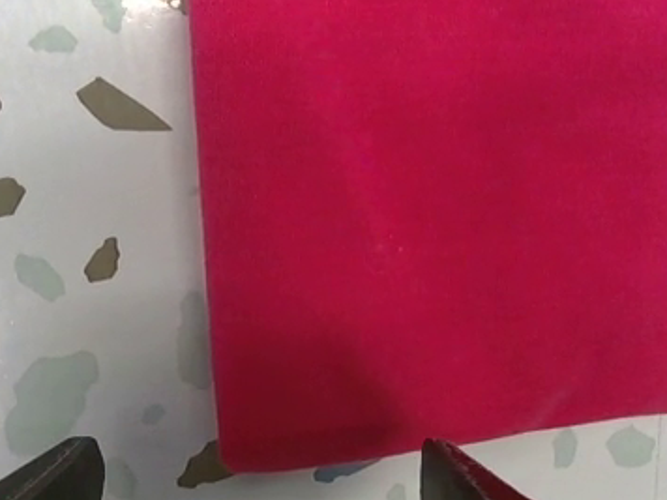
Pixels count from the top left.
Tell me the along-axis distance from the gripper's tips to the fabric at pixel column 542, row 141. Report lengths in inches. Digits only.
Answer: 2.2
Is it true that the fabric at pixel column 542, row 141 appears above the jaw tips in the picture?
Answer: Yes.
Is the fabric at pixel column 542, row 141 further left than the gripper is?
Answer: No.
